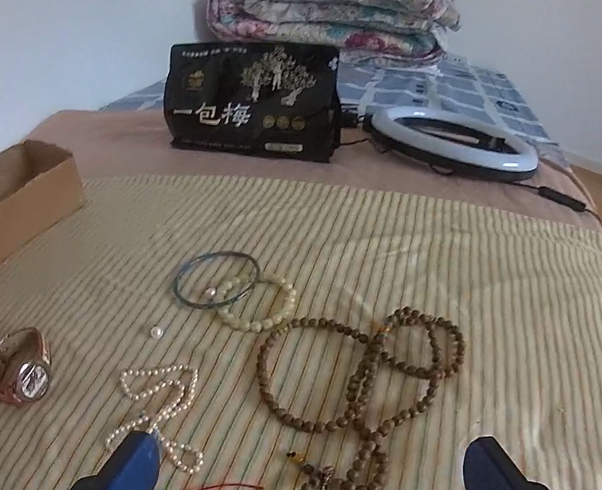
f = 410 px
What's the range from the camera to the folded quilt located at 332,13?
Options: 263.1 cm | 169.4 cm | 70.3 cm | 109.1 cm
109.1 cm
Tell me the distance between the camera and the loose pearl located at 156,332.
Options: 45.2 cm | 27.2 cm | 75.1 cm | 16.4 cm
27.2 cm
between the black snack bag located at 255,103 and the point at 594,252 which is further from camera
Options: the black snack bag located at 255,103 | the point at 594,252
the black snack bag located at 255,103
